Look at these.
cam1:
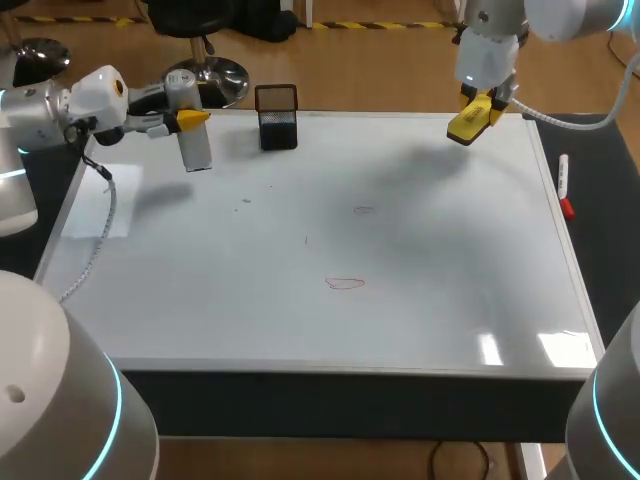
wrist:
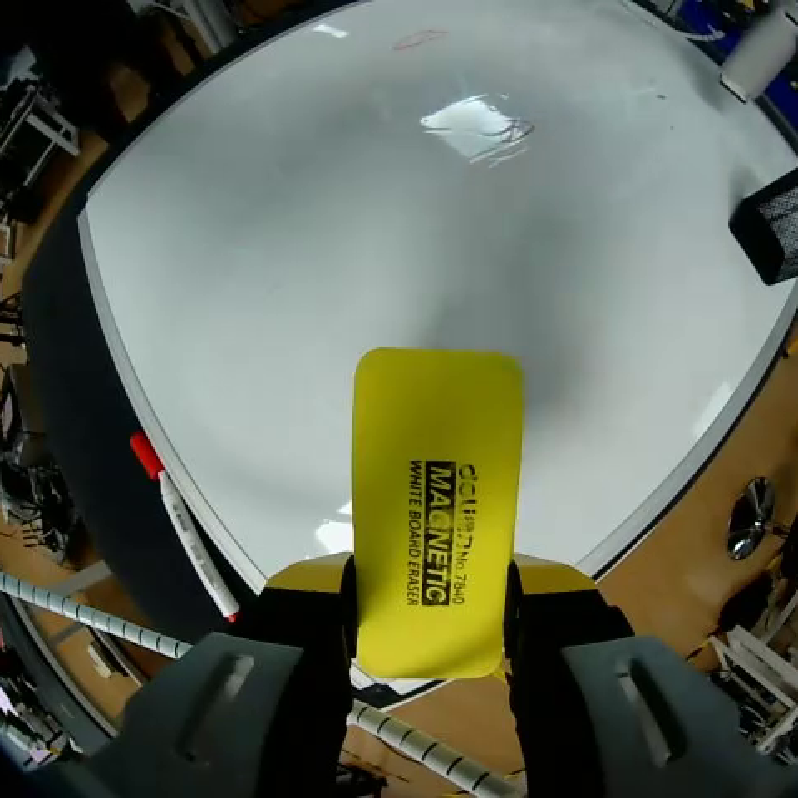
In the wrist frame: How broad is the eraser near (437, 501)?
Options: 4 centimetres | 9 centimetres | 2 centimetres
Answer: 4 centimetres
